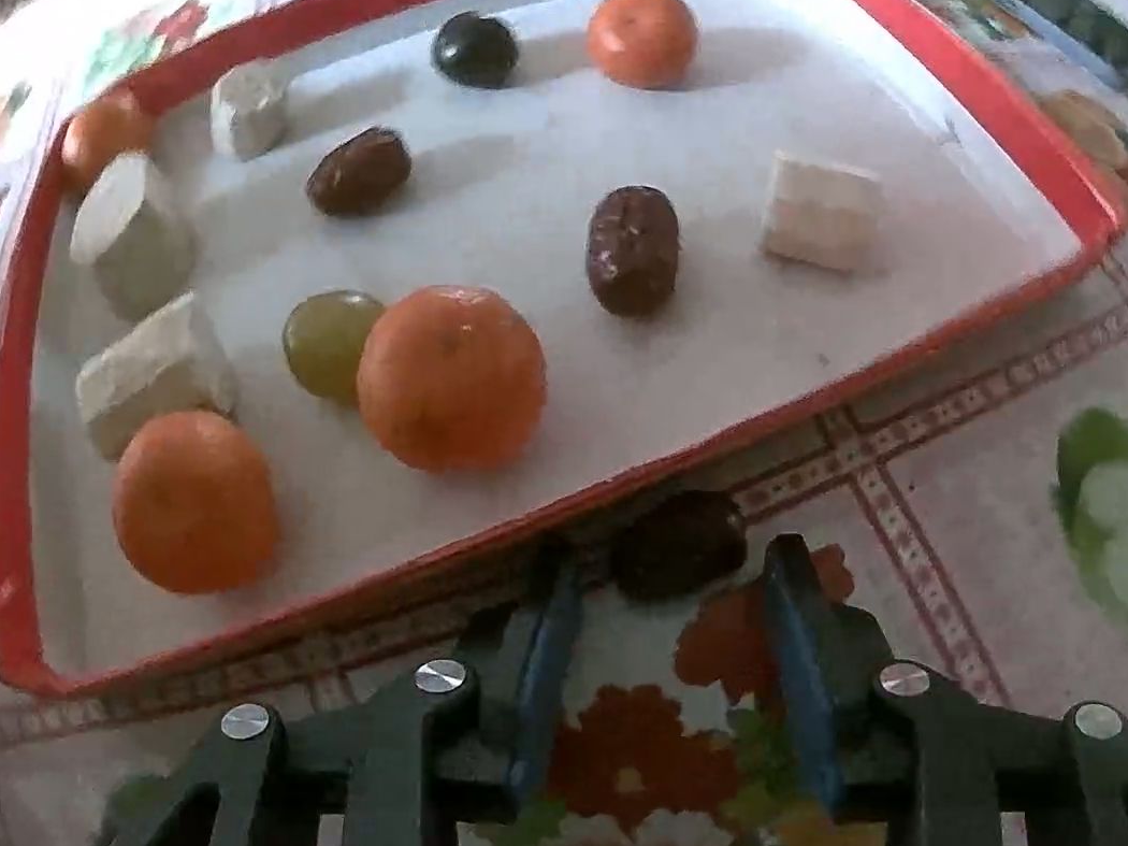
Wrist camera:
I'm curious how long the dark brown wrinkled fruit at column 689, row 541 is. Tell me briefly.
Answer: Around 2.7 cm, longest side.
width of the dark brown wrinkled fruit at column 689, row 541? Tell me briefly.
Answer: Something like 1.7 cm.
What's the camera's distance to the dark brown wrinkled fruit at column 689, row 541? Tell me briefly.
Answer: That's 11.9 cm.
